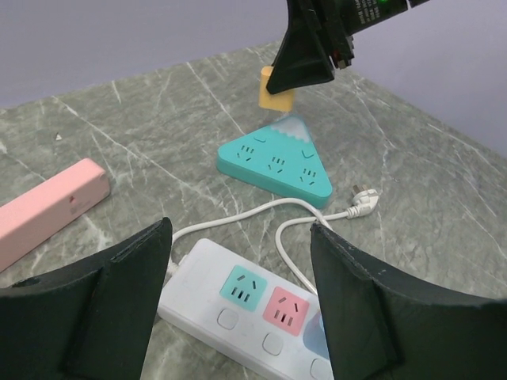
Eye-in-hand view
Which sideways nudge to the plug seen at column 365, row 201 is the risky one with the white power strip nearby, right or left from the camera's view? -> Left
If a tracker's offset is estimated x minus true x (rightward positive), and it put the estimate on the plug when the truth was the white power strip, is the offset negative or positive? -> Positive
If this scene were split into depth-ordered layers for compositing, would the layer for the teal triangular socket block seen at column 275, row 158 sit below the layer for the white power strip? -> Yes
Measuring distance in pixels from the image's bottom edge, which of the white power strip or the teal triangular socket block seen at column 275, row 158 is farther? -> The teal triangular socket block
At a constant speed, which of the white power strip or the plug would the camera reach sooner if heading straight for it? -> The white power strip
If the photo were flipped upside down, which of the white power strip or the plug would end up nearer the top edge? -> The white power strip
